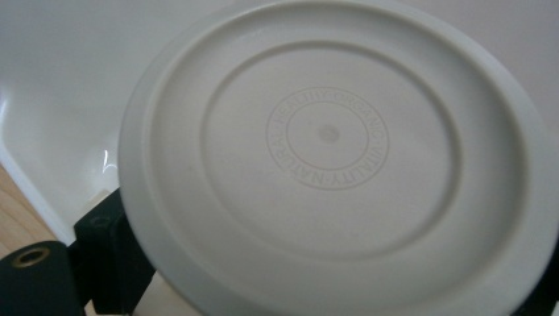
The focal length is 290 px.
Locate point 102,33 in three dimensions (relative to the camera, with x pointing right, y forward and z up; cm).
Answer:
(-7.6, 12.2, 5.3)

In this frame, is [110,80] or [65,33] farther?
[110,80]

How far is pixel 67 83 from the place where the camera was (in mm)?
120

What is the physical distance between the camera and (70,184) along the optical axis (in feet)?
0.427

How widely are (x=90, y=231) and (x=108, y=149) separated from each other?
0.102m

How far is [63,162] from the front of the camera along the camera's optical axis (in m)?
0.127

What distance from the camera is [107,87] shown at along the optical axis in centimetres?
13.5

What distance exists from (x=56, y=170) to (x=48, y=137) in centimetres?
1.4

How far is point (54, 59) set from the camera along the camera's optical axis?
4.41 inches

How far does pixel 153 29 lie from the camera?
13.9 centimetres

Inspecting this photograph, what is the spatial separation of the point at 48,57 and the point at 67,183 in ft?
0.178

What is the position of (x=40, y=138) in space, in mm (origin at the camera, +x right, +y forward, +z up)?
(-96, 115, 8)

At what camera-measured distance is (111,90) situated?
13.7cm

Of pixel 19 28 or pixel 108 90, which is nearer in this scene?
pixel 19 28

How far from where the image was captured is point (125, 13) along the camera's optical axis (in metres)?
0.126

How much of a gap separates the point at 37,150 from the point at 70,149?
0.019 meters

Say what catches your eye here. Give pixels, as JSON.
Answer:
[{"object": "white round dish", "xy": [330, 150]}]
